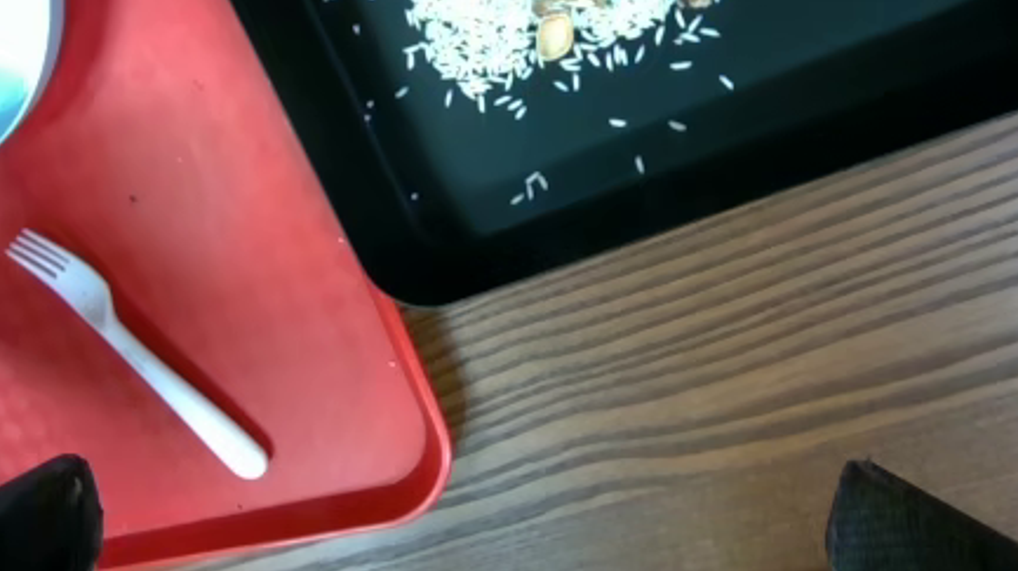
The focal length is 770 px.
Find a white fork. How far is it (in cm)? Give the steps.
Pixel: (59, 269)
Endpoints: (22, 234), (265, 469)
Size in the image = √((265 - 22)² + (469 - 234)²) = 338 px
True size ≈ 16.1 cm
Distance from the camera = focal length · true size / size in the image = 770 · 16.1 / 338 = 36.7 cm
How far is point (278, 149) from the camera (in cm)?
31.8
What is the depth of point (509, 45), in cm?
28.1
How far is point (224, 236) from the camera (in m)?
0.337
